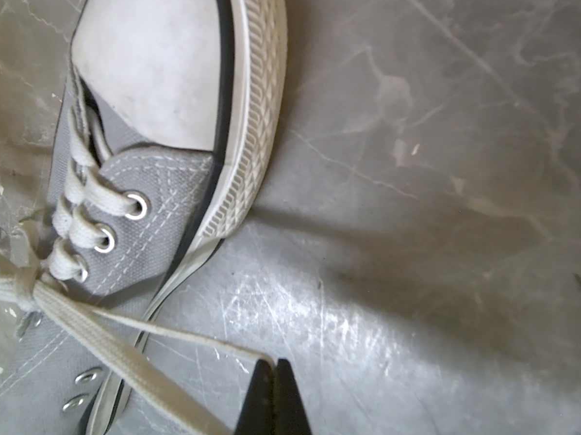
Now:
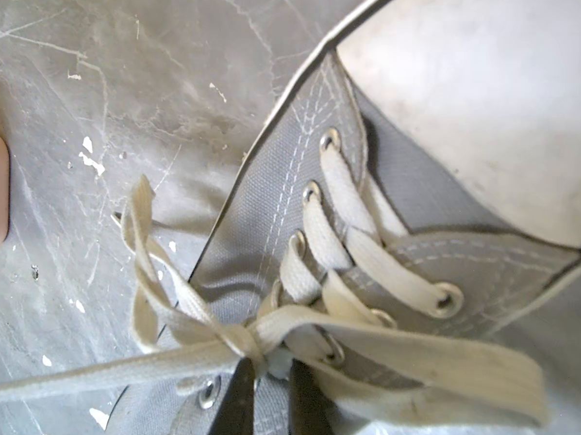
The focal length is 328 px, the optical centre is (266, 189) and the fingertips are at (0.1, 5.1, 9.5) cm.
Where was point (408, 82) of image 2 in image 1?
[89, 49]
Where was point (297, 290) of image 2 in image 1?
[63, 227]
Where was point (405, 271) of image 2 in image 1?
[102, 189]
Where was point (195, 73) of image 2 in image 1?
[41, 88]
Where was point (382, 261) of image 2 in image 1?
[91, 185]
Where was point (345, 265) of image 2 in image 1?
[83, 197]
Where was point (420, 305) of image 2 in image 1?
[121, 212]
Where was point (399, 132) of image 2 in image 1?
[92, 87]
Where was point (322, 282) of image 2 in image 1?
[71, 216]
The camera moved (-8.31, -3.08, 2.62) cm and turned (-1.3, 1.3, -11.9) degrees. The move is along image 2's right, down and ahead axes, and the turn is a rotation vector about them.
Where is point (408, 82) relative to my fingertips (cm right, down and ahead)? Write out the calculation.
Match in image 1: (89, 49)
Lens distortion: small
Without the rotation = (89, 49) rotated by (1.3, -1.3, 11.9) degrees = (112, 3)
Shift in x = 112 - 408 = -296 px
Pixels from centre = 112 - 266 = -154 px
Depth = (focal length * move right - pixels from centre * move ahead) / shift = (328 * (-8.31) - (-154) * 2.62) / (-296) = (-2725.68 - (-403.48)) / (-296) = -2322.2 / (-296) = 7.8 cm
Right of the camera ≈ 3.4 cm
Down from the camera ≈ -2.4 cm
Offset = (right, down, depth) - fingertips = (3.4, -2.4, 7.8) - (0.1, 5.1, 9.5) = (3.3, -7.5, -1.7) cm
If I closed now, would that point be between the fingertips? no
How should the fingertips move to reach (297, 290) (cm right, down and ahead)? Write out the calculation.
Match in image 1: (63, 227)
Lens distortion: small
Without the rotation = (63, 227) rotated by (1.3, -1.3, 11.9) degrees = (50, 176)
Shift in x = 50 - 297 = -247 px
Pixels from centre = 50 - 266 = -216 px
Depth = (focal length * move right - pixels from centre * move ahead) / shift = (328 * (-8.31) - (-216) * 2.62) / (-247) = (-2725.68 - (-565.92)) / (-247) = -2159.76 / (-247) = 8.7 cm
Right of the camera ≈ 0.8 cm
Down from the camera ≈ 2.5 cm
Offset = (right, down, depth) - fingertips = (0.8, 2.5, 8.7) - (0.1, 5.1, 9.5) = (0.7, -2.6, -0.8) cm
If I closed now, would that point be between the fingertips? no
